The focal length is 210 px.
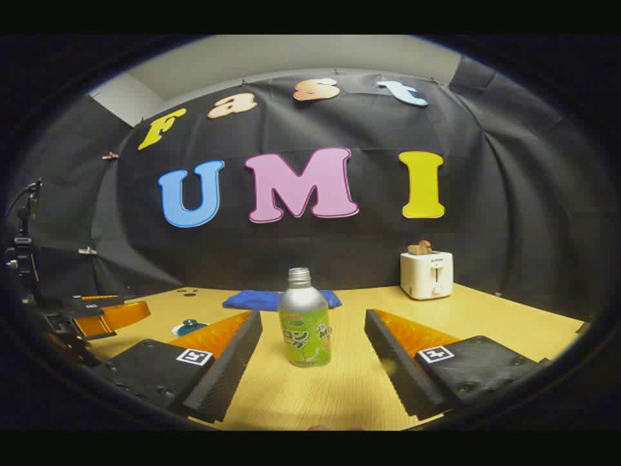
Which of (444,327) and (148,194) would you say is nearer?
(444,327)

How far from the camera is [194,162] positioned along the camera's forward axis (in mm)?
662

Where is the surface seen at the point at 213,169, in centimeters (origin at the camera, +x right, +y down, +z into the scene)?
(-36.6, -27.6, 68.2)

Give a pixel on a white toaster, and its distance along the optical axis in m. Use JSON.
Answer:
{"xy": [426, 274], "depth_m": 0.515}

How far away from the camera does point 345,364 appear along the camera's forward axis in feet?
0.856

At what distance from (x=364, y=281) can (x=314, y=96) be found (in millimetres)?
885

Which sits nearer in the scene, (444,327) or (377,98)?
(444,327)

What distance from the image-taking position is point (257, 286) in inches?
29.72

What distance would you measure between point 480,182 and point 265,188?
901 mm

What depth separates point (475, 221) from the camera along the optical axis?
0.652 metres

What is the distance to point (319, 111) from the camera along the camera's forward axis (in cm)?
67.7

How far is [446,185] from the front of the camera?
654 millimetres

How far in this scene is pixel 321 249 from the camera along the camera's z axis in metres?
0.721

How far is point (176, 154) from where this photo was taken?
2.149 ft

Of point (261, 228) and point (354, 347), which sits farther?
point (261, 228)

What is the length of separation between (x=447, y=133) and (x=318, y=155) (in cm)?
59.7

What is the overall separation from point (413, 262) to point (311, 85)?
0.898 m

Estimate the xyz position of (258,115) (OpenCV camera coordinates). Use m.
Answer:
(-0.210, -0.540, 0.682)
